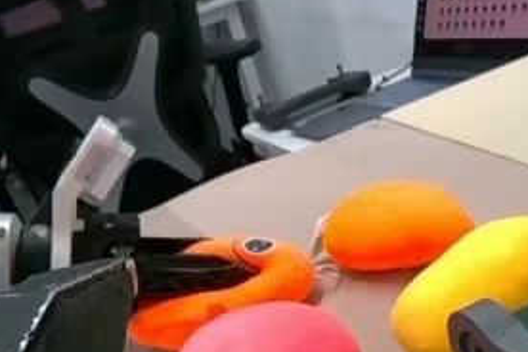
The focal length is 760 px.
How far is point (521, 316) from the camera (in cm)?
27.3
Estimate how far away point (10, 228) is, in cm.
42.4
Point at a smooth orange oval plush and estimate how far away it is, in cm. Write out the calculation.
Position in the image: (391, 224)
Opposite edges: (324, 231), (469, 217)
Apparent size = √((469 − 324)² + (231 − 217)²) = 146 px
True size ≈ 8.9 cm
Depth = focal length × true size / apparent size = 760 × 8.9 / 146 = 46.3 cm
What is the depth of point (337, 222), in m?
0.466
